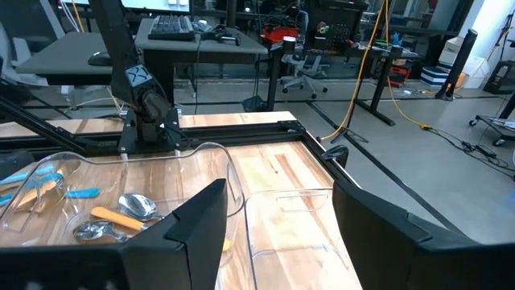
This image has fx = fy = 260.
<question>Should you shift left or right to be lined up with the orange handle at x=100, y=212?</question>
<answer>That's left.</answer>
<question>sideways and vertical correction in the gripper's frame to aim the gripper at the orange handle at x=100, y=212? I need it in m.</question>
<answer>Shift 0.259 m left and 0.181 m down.</answer>
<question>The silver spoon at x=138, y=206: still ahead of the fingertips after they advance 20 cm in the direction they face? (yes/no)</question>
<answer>yes</answer>
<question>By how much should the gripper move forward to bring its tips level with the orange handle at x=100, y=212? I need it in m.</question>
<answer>Estimated 0.236 m.</answer>
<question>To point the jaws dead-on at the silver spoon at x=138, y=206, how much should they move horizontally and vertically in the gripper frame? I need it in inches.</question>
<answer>Shift 8.2 in left and 7.2 in down.</answer>
